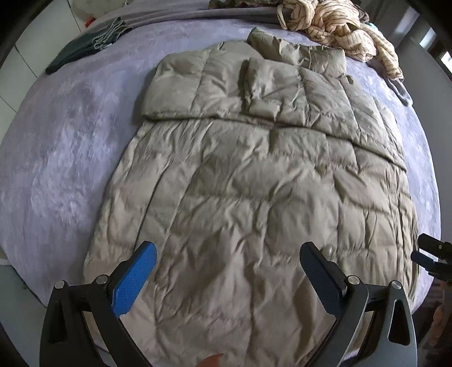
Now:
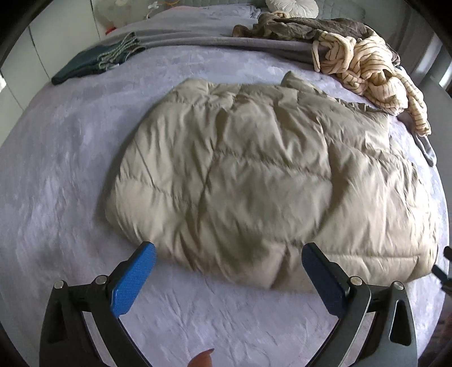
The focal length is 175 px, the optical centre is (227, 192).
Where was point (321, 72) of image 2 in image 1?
[288, 30]
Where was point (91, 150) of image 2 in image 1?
[103, 99]
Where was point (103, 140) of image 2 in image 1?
[112, 91]
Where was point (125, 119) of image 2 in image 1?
[128, 75]
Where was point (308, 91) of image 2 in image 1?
[265, 38]
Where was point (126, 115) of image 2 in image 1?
[128, 72]
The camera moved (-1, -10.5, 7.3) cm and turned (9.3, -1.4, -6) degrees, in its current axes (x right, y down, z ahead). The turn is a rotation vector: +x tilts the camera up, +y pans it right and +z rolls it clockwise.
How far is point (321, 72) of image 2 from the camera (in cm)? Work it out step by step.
In image 1: (288, 30)
Lens distortion: too large to triangulate
Estimated depth ≈ 39.0 cm
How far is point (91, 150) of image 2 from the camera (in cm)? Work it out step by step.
In image 1: (103, 99)
Lens distortion: too large to triangulate
Estimated depth ≈ 21.3 cm
